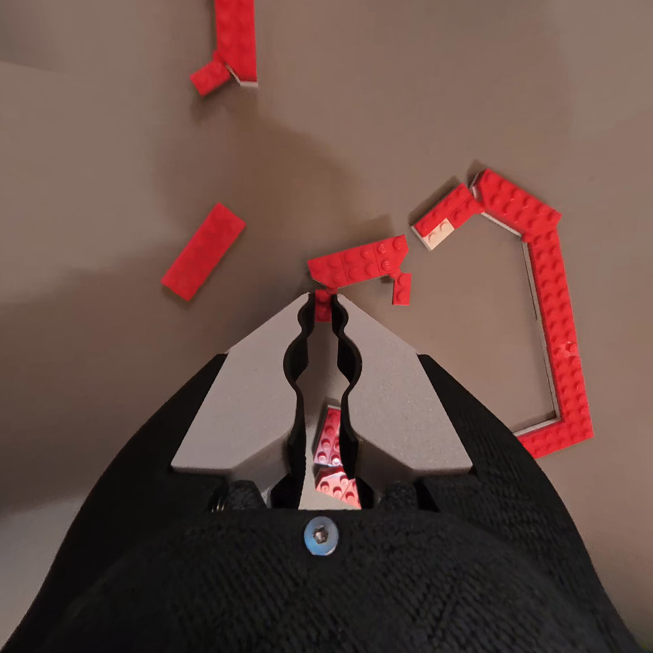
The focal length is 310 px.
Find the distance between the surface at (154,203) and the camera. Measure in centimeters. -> 14.5
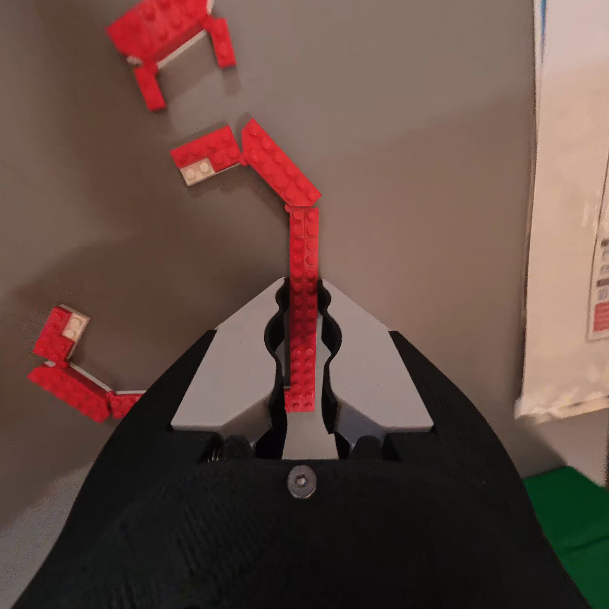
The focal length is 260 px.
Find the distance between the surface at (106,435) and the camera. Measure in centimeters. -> 17.3
